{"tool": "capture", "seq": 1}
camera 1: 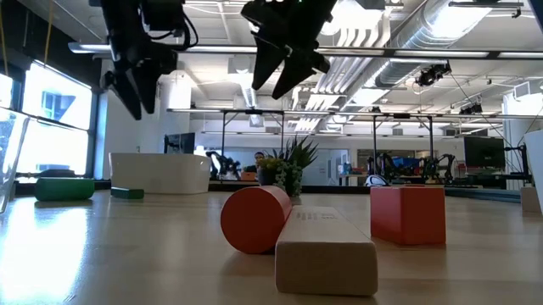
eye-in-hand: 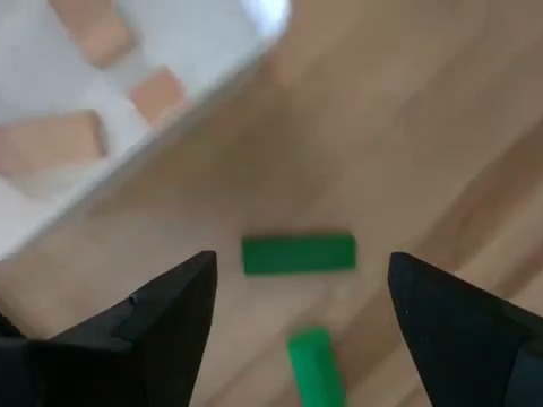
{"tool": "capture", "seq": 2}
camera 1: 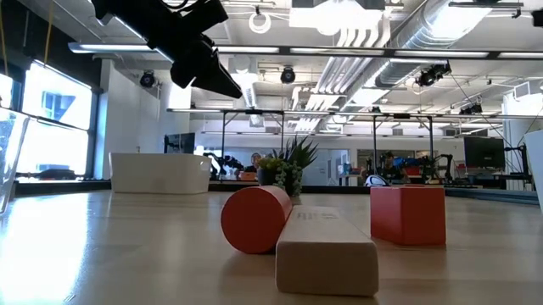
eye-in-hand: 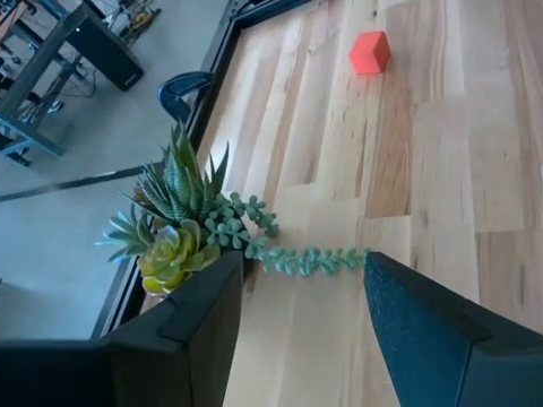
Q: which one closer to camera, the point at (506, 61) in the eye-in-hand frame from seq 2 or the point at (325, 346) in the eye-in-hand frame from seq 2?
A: The point at (325, 346) in the eye-in-hand frame from seq 2 is closest.
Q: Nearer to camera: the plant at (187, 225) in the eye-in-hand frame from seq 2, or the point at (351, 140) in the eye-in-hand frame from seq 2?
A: The plant at (187, 225) in the eye-in-hand frame from seq 2 is nearer.
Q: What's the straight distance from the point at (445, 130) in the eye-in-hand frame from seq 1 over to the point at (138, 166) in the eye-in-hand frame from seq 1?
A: Roughly 20.8 cm.
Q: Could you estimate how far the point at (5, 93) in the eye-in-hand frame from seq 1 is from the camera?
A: Looks like 23.3 cm.
